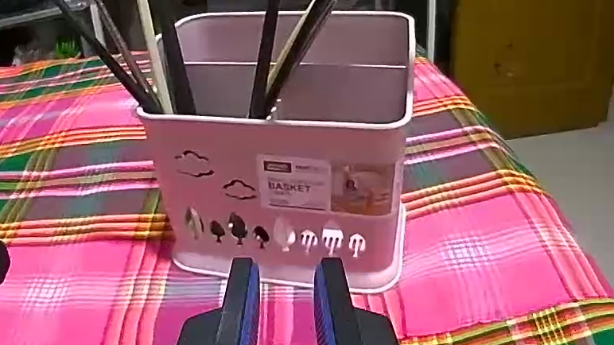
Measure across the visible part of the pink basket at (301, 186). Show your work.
Real span ≈ 13.7 cm
Opposite edges: (146, 136), (403, 154)
Apparent span = √((403 − 146)² + (154 − 136)²) = 258 px
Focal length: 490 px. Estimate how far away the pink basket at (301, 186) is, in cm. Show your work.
Distance from the camera = focal length × real span ÷ apparent span = 490 × 13.7 ÷ 258 = 26.0 cm
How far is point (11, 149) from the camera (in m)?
0.461
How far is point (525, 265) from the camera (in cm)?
26.7
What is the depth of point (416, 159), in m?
0.390
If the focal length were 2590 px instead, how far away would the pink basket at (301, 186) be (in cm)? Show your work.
Distance from the camera = focal length × real span ÷ apparent span = 2590 × 13.7 ÷ 258 = 137.5 cm
